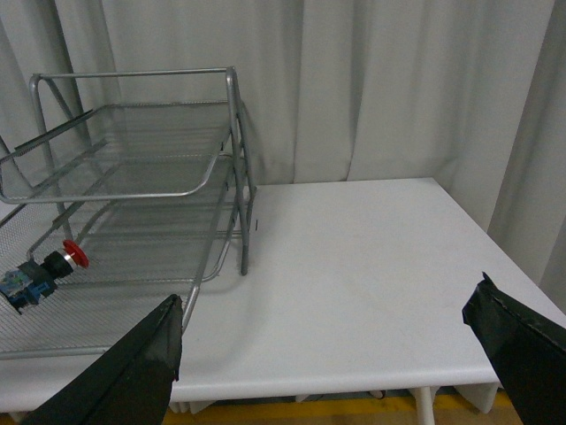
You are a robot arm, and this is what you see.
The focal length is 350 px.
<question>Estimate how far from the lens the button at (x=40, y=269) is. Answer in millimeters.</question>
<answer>356 millimeters</answer>
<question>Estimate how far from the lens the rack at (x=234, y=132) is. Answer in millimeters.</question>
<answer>470 millimeters</answer>
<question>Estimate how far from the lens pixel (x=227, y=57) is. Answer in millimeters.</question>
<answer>611 millimeters</answer>
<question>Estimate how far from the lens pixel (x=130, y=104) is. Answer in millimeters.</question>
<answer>636 millimeters</answer>
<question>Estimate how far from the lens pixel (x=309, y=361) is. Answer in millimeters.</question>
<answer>388 millimeters</answer>
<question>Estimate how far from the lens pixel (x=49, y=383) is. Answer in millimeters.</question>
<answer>368 millimeters</answer>
